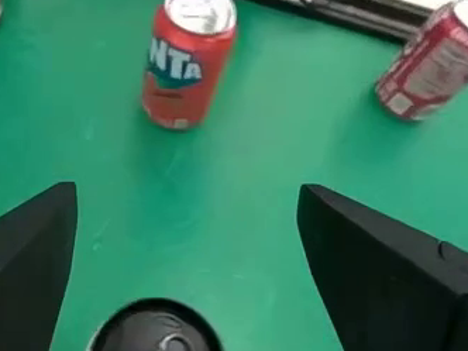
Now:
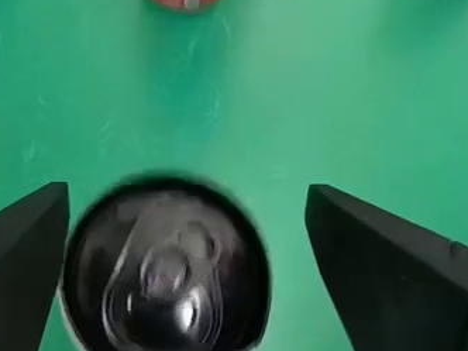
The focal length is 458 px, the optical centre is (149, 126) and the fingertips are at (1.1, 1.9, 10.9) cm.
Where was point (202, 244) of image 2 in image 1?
out of view
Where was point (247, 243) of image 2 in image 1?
out of view
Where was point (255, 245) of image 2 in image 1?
out of view
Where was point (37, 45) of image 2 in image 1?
[47, 147]
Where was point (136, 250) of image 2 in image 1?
out of view
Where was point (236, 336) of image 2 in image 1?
out of view
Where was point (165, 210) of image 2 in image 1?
[156, 324]
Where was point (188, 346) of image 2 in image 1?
out of view
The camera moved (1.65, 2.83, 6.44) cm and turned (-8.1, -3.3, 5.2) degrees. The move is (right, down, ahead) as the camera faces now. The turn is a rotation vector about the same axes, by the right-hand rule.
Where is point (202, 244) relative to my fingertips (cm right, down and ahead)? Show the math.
In image 1: out of view, so can't triangulate
Depth ~ 11.4 cm
Right of the camera = (x - centre x) * depth / focal length = (202 - 149) * 11.4 / 458 = 1.3 cm
Down from the camera = (y - centre y) * depth / focal length = (244 - 126) * 11.4 / 458 = 2.9 cm
Offset = (right, down, depth) - fingertips = (1.3, 2.9, 11.4) - (1.1, 1.9, 10.9) = (0.2, 1.0, 0.5) cm
Between the fingers? maybe
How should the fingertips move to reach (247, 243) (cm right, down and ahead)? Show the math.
In image 1: out of view, so can't triangulate
Depth ~ 11.8 cm
Right of the camera = (x - centre x) * depth / focal length = (247 - 149) * 11.8 / 458 = 2.5 cm
Down from the camera = (y - centre y) * depth / focal length = (243 - 126) * 11.8 / 458 = 3.0 cm
Offset = (right, down, depth) - fingertips = (2.5, 3.0, 11.8) - (1.1, 1.9, 10.9) = (1.4, 1.1, 0.9) cm
Between the fingers? maybe
